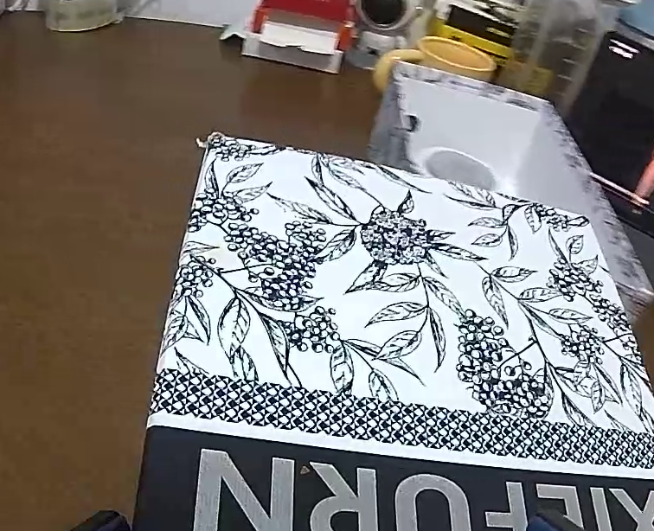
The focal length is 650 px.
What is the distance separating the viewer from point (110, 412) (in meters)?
0.315

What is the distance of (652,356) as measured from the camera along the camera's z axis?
1.547ft

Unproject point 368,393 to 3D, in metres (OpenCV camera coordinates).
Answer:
(0.010, 0.030, 0.150)

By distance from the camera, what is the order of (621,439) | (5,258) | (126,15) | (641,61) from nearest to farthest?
(621,439), (5,258), (641,61), (126,15)

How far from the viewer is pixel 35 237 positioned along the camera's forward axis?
0.413 metres

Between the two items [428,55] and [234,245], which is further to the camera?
[428,55]

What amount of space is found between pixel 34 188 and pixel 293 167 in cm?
33.4

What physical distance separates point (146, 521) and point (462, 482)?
2.84 inches

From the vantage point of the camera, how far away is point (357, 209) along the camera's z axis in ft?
0.643

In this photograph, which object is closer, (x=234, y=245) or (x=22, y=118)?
(x=234, y=245)

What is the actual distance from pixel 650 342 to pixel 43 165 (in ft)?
1.709

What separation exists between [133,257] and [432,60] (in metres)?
0.447

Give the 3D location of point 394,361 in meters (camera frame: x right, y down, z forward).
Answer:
(0.017, 0.024, 0.158)

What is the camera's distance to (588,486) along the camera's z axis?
0.146 metres

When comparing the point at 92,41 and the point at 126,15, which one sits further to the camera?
the point at 126,15

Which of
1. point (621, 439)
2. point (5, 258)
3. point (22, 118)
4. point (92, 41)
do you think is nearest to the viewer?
point (621, 439)

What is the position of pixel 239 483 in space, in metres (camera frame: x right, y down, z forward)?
(-0.019, 0.046, 0.129)

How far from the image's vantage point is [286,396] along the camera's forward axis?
14.6 centimetres

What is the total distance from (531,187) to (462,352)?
1.570 ft

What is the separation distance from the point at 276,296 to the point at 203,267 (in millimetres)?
21

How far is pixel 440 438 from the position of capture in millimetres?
147

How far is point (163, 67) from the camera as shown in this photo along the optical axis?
0.699 m

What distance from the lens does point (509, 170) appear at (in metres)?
0.640
